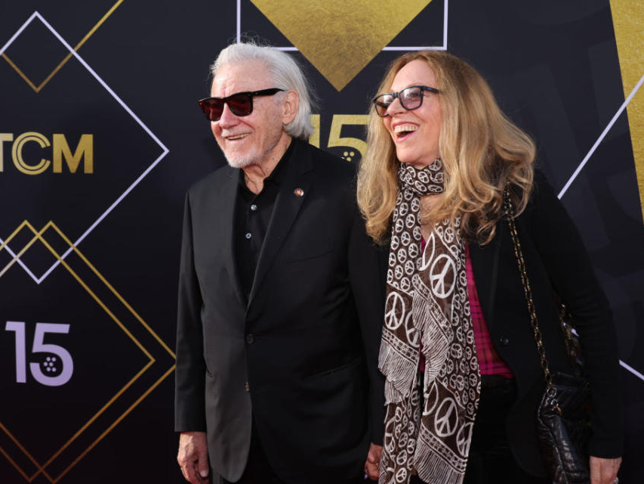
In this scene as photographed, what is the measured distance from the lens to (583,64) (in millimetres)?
2396

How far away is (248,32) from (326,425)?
5.37 ft

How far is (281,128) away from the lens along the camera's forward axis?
1.96m

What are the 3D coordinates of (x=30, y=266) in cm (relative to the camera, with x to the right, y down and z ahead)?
(-133, 11, 284)

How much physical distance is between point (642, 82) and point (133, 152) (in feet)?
6.86

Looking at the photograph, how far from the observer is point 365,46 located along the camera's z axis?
99.7 inches

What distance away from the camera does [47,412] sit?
2.89 meters

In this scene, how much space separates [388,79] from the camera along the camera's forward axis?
1.76 m

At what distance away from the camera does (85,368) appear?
9.34 feet

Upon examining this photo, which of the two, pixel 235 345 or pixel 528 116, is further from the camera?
pixel 528 116

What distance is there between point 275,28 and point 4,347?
6.26ft

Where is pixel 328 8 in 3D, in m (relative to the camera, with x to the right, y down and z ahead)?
(0.02, -0.95, 2.54)

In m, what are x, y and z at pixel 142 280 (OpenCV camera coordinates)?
(-0.80, 0.17, 2.77)

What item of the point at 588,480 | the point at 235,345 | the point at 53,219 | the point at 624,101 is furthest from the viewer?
the point at 53,219

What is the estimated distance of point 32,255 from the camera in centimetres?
283

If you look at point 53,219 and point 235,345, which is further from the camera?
point 53,219

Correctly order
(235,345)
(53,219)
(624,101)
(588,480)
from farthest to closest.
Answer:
(53,219)
(624,101)
(235,345)
(588,480)

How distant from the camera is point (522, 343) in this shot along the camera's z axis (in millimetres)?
1558

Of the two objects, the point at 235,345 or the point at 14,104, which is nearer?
the point at 235,345

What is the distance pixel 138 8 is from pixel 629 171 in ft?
6.96

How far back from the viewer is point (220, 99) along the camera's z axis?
1900 mm

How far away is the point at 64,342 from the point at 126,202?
2.34 ft

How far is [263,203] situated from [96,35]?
4.56 feet
